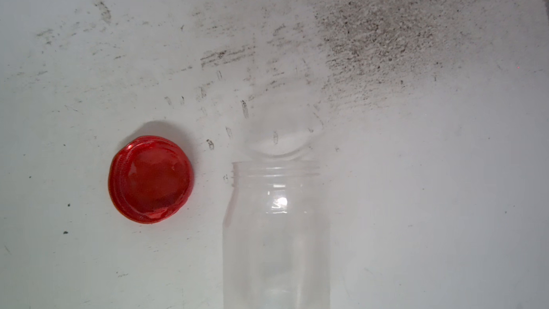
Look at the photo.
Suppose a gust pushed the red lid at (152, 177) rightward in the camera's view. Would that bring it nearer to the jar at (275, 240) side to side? yes
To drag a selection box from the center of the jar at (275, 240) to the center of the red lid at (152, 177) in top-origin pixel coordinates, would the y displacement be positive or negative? negative
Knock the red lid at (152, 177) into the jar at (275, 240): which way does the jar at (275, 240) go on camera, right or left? right
